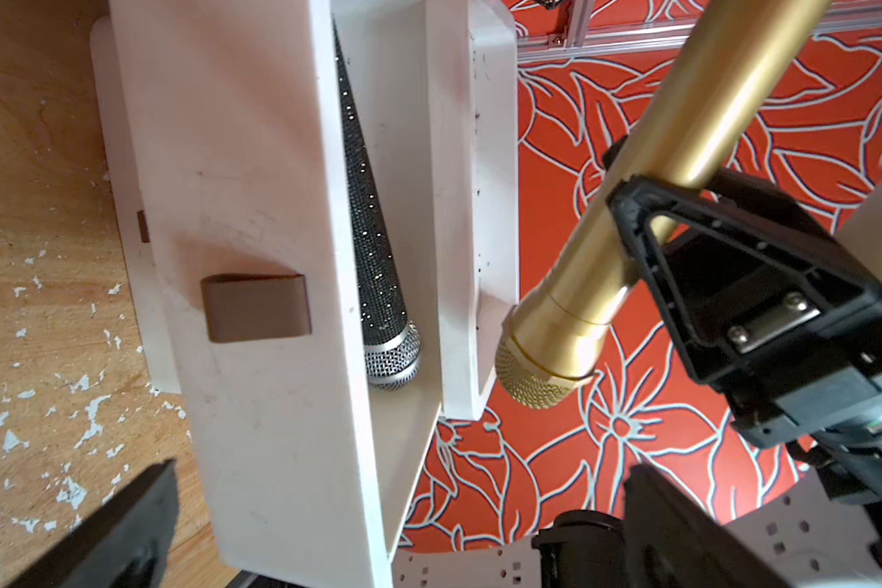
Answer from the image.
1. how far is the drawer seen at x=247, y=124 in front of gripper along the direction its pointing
Approx. 7.9 centimetres.
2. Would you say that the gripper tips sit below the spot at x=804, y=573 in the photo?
No.
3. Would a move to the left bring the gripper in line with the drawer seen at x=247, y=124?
yes
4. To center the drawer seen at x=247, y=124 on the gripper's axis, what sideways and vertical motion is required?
4.7 centimetres left and 5.3 centimetres up.
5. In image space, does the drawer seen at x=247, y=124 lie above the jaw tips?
Yes.
